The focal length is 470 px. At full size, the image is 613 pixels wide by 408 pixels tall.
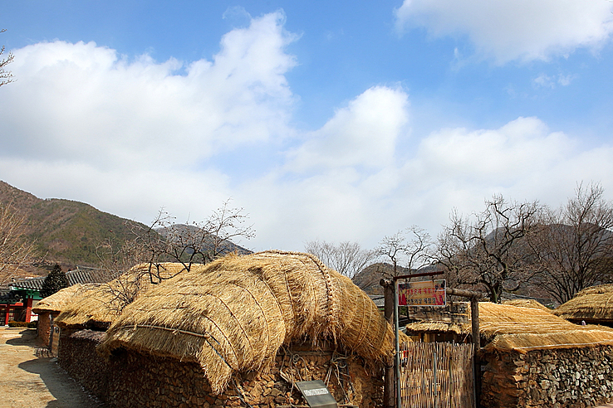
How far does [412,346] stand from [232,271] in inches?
151

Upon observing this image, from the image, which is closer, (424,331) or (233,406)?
(233,406)

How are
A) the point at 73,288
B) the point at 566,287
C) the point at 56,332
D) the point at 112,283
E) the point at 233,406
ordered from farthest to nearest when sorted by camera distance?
1. the point at 566,287
2. the point at 73,288
3. the point at 56,332
4. the point at 112,283
5. the point at 233,406

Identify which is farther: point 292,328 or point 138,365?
point 138,365

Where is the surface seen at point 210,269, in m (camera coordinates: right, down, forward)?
(-2.14, 1.46, 10.48)

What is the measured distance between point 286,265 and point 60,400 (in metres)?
7.86

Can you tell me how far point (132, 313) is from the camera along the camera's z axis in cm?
960

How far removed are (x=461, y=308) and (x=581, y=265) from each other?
791 inches

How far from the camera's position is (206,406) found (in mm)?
7195

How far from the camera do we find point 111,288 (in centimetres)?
1399

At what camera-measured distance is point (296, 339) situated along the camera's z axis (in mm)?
8145

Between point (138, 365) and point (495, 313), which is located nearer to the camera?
point (138, 365)

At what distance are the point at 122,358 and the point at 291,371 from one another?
452 centimetres

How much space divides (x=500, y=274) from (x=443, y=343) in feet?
50.2

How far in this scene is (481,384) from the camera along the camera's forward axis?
1011cm

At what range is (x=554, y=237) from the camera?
31.1m

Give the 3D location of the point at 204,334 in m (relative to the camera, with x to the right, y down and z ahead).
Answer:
(-1.52, 1.96, 7.00)

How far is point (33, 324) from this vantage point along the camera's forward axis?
31.6 metres

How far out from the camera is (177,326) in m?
7.49

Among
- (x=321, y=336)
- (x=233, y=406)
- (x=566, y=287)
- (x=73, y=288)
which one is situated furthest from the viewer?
(x=566, y=287)

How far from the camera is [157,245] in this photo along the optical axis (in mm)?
15314

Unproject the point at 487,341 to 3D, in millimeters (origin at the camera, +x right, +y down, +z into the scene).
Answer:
(4955, 3773, 12723)

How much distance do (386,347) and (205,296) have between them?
3613 mm
